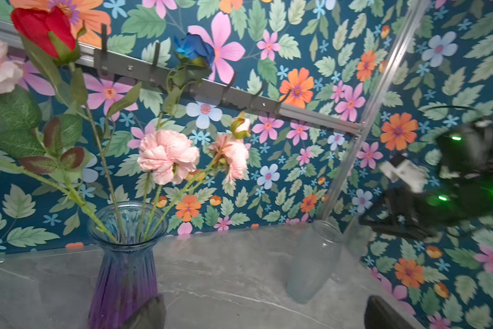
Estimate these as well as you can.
Operator: After img = np.fliplr(img), which side of the blue rose at (193, 48) is the red rose at (35, 23) on, left or right?
Robot: right
Operator: With the origin at the blue rose at (193, 48) and x increasing to the left in the image, is the red rose at (35, 23)'s x coordinate negative or positive?
Robot: positive
